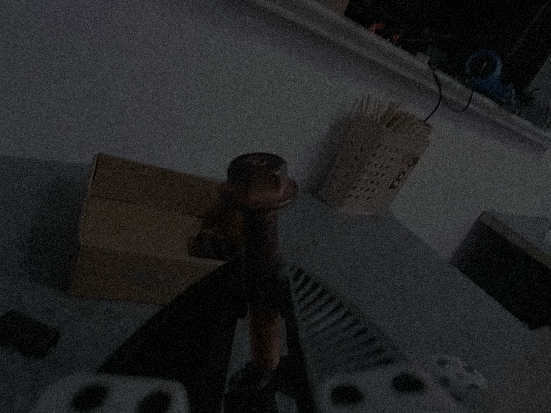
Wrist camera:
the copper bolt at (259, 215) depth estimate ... 10.2 centimeters
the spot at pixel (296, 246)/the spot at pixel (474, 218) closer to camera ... The spot at pixel (296, 246)
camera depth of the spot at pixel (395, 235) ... 66.5 centimeters
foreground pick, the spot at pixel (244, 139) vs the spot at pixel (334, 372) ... The spot at pixel (334, 372)
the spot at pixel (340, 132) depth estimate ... 65.9 centimeters
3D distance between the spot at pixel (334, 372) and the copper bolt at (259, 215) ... 4.2 centimeters
